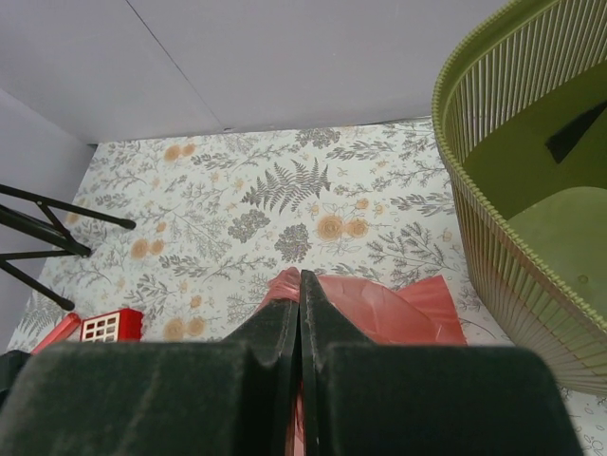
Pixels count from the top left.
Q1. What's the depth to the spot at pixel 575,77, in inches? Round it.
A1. 11in.

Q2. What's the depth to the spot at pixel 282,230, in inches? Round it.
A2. 23in.

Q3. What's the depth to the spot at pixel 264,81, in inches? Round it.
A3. 23in.

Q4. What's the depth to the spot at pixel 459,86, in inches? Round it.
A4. 9in.

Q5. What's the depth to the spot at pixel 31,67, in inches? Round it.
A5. 26in.

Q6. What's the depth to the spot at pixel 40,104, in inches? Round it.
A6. 30in.

